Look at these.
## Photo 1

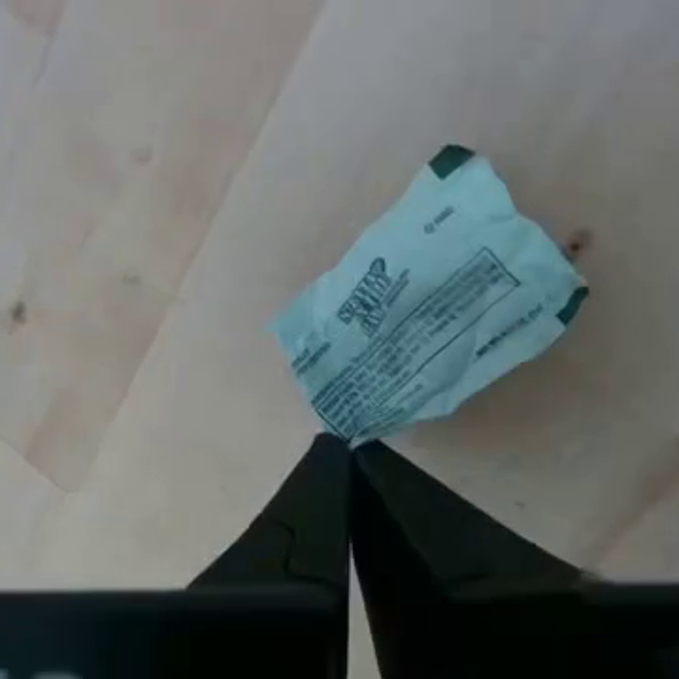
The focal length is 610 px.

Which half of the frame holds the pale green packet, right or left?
right
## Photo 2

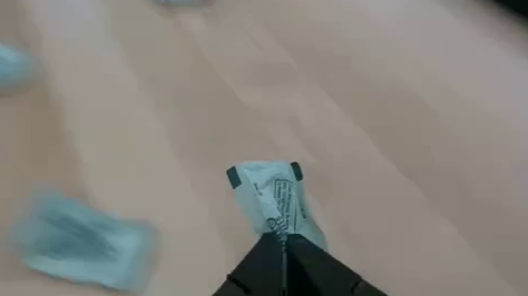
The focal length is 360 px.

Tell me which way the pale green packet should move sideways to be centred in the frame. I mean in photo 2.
right
